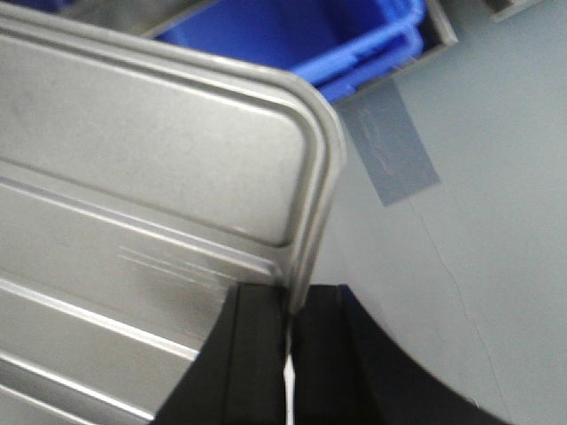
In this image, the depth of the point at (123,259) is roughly 12 centimeters.
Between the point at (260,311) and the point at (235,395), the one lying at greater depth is the point at (260,311).
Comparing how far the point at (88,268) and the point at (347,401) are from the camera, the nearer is the point at (347,401).
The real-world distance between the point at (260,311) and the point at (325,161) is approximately 4 centimeters.
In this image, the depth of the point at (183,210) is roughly 11 centimeters.
